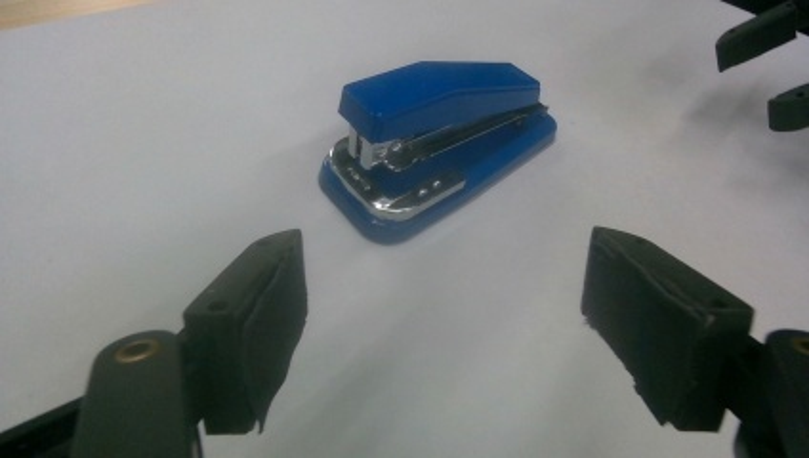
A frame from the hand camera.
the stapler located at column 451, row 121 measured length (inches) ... 5
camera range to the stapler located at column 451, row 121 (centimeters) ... 18
